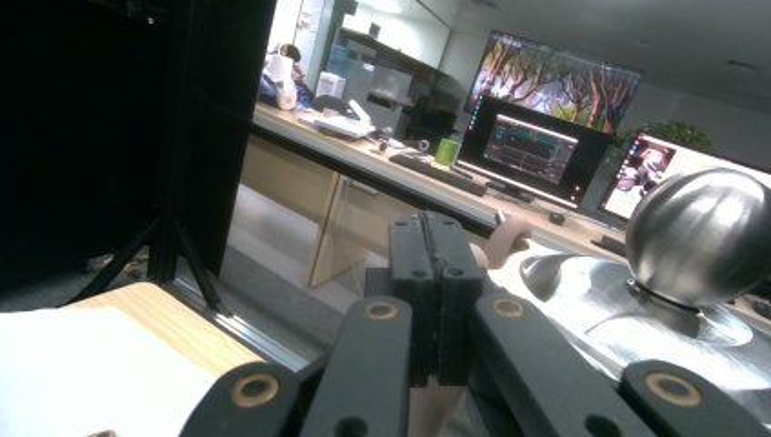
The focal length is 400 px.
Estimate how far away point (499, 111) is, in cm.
179.6
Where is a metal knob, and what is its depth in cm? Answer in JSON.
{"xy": [700, 237], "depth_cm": 9.0}
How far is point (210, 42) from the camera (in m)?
1.273
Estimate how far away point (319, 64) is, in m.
5.015
